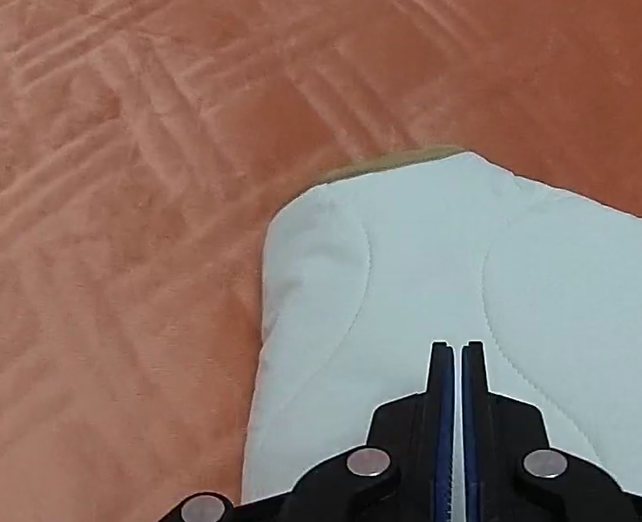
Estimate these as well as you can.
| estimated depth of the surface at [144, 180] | 27 cm. |
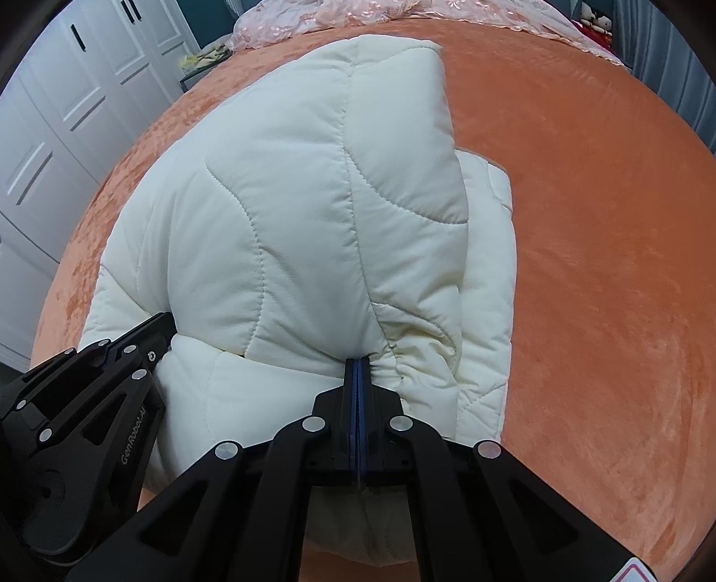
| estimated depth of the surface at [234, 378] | 11 cm. |
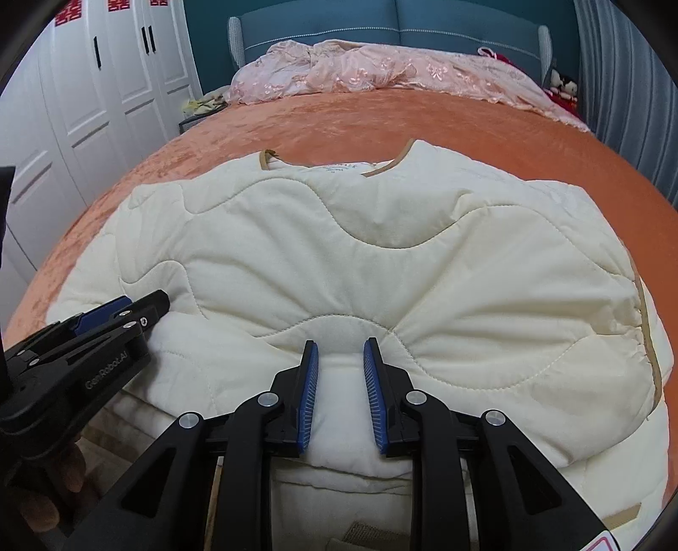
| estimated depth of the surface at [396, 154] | 31 cm. |
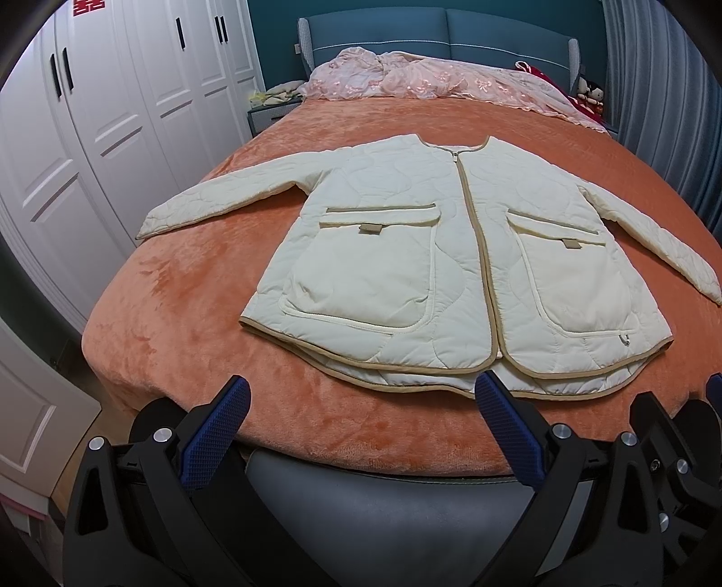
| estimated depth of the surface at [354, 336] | 24 cm. |
